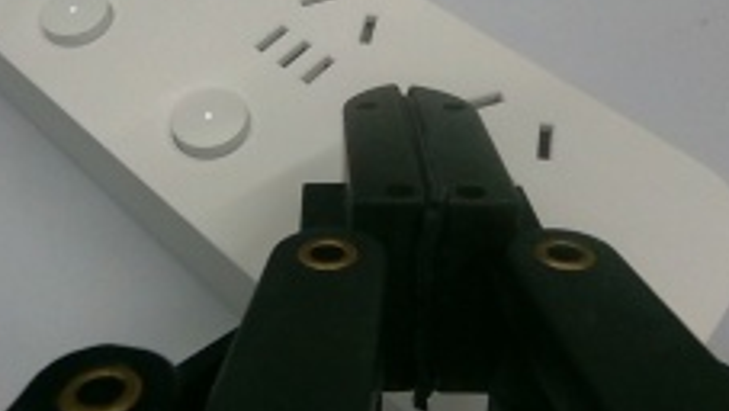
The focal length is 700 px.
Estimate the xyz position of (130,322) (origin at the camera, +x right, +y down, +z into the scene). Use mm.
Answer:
(-49, 25, 146)

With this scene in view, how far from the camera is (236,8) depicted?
0.485 feet

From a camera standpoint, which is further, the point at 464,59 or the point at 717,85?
the point at 717,85

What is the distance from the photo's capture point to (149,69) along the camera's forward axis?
14.0 cm

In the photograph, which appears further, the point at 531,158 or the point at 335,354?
the point at 531,158

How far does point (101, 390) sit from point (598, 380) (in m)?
0.045

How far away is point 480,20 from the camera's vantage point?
0.614ft

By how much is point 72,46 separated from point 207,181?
46 millimetres

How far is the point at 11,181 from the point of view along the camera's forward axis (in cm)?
16.5

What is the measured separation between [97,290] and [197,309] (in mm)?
23

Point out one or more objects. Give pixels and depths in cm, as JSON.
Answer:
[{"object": "power strip", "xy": [316, 69], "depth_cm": 13.9}]

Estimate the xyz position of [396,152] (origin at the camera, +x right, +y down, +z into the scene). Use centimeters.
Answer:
(0.4, -0.7, 9.4)

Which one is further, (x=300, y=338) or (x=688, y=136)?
(x=688, y=136)

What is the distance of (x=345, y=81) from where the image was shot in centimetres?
13.7

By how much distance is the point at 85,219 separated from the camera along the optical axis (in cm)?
15.9

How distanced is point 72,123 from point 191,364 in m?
0.084

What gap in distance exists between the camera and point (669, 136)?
0.166m

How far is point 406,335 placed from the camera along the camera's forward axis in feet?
0.287
